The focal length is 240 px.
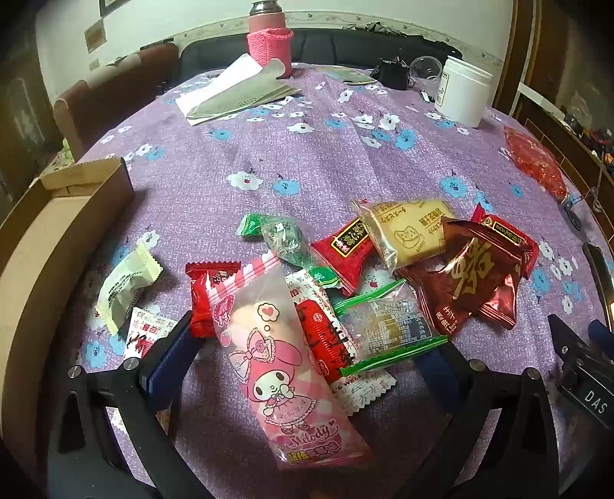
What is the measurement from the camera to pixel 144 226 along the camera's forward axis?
152 millimetres

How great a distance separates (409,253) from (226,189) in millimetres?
136

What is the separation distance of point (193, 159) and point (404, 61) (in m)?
0.436

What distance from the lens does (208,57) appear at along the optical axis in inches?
38.94

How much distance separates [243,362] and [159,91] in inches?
65.62

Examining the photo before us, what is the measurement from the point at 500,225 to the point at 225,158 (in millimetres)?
235

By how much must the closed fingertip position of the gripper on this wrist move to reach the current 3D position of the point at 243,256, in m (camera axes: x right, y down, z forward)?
(-0.035, -0.031, 0.006)

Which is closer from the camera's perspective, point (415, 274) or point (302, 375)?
point (302, 375)

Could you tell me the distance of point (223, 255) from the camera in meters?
0.138

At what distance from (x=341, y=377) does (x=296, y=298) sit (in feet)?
0.135

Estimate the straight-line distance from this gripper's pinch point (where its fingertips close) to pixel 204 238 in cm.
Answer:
7.9

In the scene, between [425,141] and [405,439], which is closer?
[405,439]

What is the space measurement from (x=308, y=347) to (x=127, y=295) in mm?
104

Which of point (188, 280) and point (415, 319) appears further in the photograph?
point (188, 280)

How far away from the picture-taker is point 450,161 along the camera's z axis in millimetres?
176

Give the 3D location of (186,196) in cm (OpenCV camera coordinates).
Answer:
(-9.4, -4.3, 16.9)

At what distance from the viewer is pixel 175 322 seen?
0.107 metres

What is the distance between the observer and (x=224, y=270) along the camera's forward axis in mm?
118

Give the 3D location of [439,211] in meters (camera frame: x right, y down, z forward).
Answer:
(0.090, -0.026, 0.138)

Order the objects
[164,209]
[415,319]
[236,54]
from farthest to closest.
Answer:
[236,54] > [164,209] > [415,319]

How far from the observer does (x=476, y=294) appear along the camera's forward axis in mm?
94

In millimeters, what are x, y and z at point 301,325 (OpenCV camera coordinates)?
(-1, 31, 96)

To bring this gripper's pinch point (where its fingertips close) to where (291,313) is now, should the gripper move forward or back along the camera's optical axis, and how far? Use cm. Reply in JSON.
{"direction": "back", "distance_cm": 4.2}

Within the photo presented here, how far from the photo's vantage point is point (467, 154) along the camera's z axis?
215mm

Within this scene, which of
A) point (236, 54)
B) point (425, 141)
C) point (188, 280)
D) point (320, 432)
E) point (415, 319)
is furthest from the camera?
point (236, 54)

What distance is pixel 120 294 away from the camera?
102 mm

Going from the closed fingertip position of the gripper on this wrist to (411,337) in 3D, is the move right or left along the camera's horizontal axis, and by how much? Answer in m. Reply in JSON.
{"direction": "right", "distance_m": 0.046}
